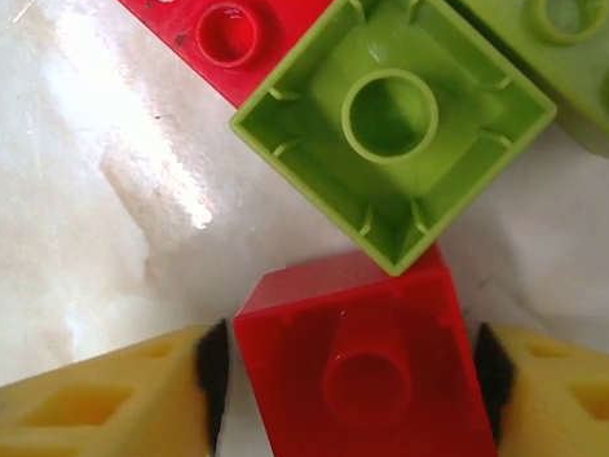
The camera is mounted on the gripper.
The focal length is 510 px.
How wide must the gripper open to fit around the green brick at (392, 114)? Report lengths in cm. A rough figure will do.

3 cm

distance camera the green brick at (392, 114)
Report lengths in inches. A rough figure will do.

3 in

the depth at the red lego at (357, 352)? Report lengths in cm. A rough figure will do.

7 cm

